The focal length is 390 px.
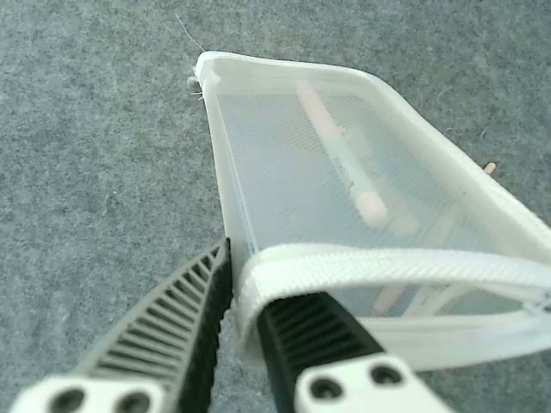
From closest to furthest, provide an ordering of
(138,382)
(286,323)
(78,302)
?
1. (138,382)
2. (286,323)
3. (78,302)

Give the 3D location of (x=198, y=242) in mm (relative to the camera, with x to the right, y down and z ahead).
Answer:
(-48, 20, 245)

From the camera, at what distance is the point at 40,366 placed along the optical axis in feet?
0.75

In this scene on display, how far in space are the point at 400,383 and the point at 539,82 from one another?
28.4 cm

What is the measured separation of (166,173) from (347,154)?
114 mm

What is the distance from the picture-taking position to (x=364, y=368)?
77mm

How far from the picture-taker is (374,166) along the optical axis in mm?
241

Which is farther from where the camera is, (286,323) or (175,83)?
(175,83)

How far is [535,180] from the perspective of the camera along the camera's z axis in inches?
10.50

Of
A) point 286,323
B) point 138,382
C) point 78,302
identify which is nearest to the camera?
point 138,382

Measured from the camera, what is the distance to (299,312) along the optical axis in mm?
103

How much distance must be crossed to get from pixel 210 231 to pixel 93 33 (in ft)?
0.48

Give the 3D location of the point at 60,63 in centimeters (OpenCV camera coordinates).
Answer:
(-13.5, -9.3, 24.7)

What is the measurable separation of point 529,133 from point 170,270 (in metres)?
0.26

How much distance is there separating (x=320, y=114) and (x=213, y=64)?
7.5 centimetres

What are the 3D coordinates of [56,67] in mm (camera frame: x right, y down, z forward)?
(-138, -91, 246)

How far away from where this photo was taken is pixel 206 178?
24.9 centimetres

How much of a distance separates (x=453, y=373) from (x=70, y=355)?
23.9 centimetres

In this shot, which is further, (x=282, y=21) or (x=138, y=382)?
(x=282, y=21)

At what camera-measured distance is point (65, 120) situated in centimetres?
24.3

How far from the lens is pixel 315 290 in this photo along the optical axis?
0.10 metres

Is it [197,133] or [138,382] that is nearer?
[138,382]

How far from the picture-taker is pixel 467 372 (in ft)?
0.83
